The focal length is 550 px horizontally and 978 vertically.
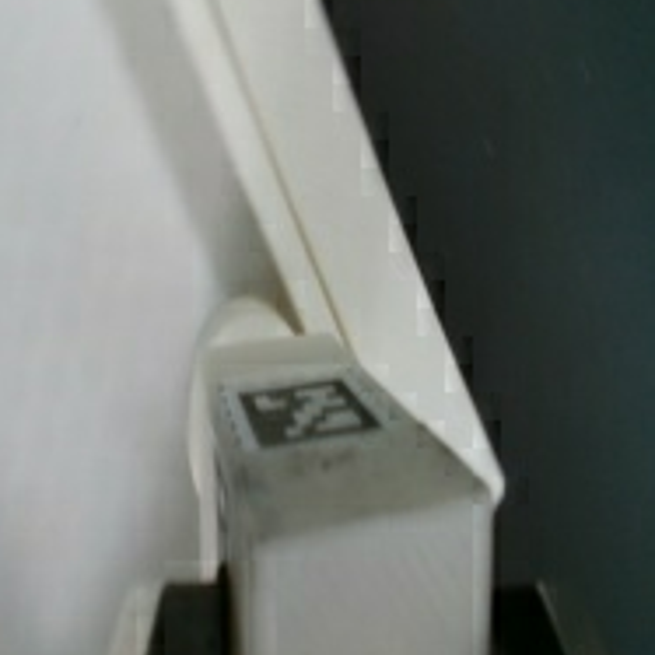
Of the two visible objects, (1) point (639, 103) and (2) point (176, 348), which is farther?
(1) point (639, 103)

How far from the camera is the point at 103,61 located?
14.4 cm

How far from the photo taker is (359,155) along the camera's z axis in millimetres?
133

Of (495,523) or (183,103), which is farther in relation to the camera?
(495,523)

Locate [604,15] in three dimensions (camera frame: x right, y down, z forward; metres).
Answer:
(0.087, -0.055, 0.177)

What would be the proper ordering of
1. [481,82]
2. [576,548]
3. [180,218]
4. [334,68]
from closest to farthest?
[334,68]
[180,218]
[481,82]
[576,548]

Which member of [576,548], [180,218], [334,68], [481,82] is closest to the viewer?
[334,68]

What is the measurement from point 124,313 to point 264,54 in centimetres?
5.8

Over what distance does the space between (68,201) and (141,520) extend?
0.174 feet

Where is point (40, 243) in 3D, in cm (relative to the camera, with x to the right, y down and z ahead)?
(-7.6, -1.3, 14.5)

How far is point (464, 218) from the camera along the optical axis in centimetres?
17.4

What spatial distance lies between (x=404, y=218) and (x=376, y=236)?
36 mm

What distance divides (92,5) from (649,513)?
19.9 centimetres

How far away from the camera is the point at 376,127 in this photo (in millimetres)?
166

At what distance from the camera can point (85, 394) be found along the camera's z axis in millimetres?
150

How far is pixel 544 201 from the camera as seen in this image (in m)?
0.178

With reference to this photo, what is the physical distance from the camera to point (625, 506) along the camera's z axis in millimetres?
194

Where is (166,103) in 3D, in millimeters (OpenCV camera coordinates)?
(-43, -34, 148)

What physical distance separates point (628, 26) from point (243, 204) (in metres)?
0.126

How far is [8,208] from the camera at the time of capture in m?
0.143

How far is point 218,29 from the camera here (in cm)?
12.5

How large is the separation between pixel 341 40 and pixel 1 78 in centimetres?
9.1

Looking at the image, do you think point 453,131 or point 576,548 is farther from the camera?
point 576,548
